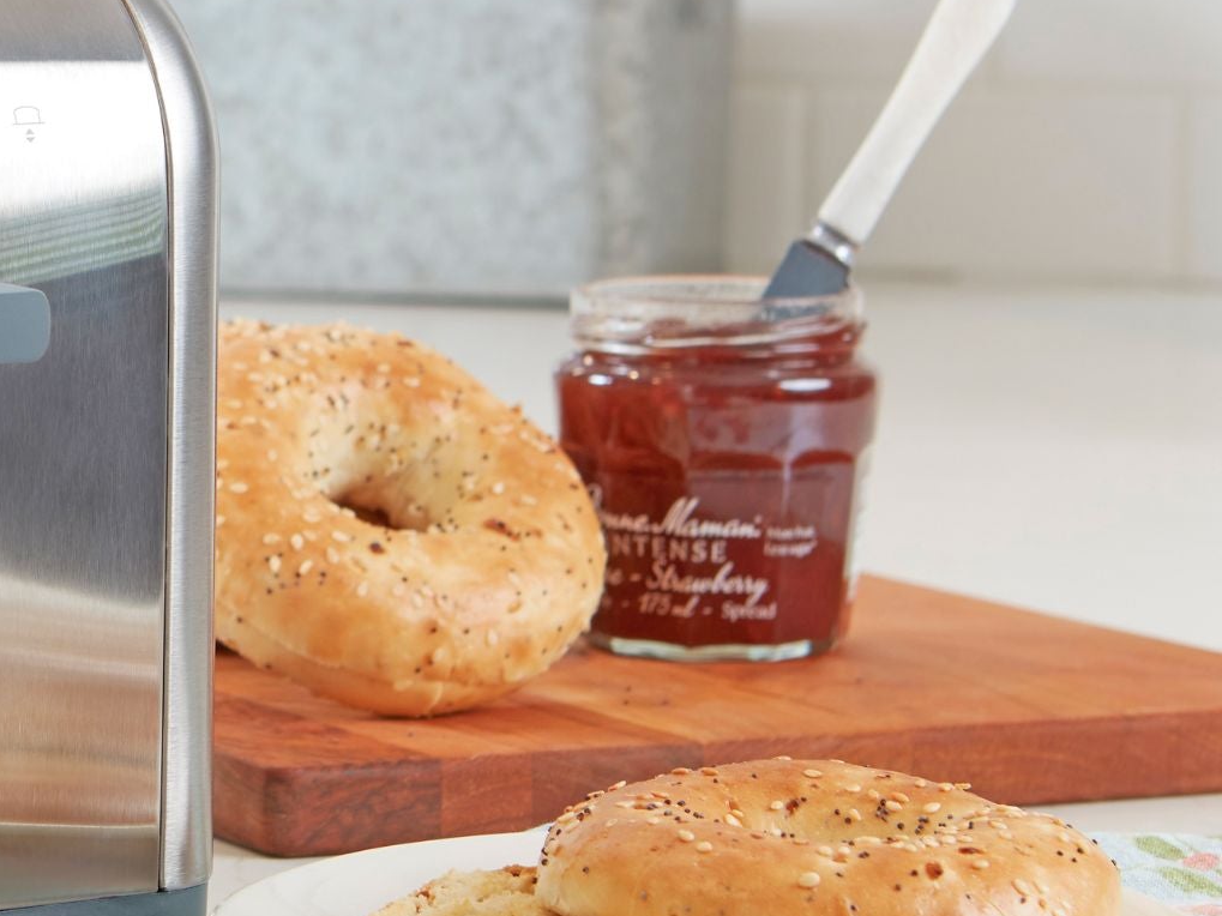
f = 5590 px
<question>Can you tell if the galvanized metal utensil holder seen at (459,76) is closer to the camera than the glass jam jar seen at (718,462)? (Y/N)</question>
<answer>N</answer>
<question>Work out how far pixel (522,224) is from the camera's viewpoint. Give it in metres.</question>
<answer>2.17 metres</answer>
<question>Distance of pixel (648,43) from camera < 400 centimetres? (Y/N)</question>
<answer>Y</answer>
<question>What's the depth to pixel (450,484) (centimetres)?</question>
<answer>134 centimetres</answer>
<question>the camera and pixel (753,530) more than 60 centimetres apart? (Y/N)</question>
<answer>Y</answer>
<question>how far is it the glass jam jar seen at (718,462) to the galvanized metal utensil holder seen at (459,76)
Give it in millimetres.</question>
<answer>804 millimetres</answer>
